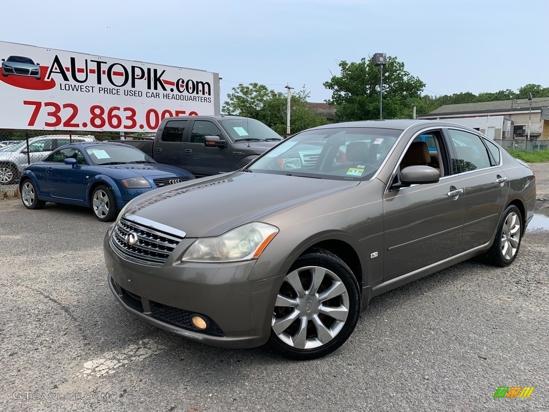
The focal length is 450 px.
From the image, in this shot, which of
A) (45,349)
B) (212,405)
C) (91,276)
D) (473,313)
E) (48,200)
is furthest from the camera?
(48,200)

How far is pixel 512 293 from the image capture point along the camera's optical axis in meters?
4.18

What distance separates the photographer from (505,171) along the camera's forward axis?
483 cm

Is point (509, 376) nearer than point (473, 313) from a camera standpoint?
Yes

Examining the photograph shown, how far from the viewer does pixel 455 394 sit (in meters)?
2.55

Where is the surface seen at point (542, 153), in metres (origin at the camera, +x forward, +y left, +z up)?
(35.91, -21.59, 4.22)

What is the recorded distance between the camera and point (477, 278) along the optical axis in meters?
4.61

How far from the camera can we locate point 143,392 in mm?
2545

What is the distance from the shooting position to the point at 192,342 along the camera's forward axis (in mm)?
3166

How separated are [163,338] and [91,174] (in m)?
5.53

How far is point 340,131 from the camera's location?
430cm

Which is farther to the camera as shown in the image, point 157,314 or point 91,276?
point 91,276

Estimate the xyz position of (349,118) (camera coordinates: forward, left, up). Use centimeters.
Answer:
(4541, -763, 888)

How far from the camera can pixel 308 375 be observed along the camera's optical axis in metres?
2.73

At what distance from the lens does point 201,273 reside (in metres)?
2.57

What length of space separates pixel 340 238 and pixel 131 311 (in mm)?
1465

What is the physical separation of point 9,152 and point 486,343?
49.6 feet

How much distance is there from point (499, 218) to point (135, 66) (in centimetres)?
1320

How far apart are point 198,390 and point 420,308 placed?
2.09m

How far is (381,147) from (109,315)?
8.67 feet

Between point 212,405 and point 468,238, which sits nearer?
point 212,405

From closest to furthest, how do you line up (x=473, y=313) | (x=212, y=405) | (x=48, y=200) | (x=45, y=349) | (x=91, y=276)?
(x=212, y=405), (x=45, y=349), (x=473, y=313), (x=91, y=276), (x=48, y=200)

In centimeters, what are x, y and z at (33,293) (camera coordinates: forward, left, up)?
(412, 223, -81)
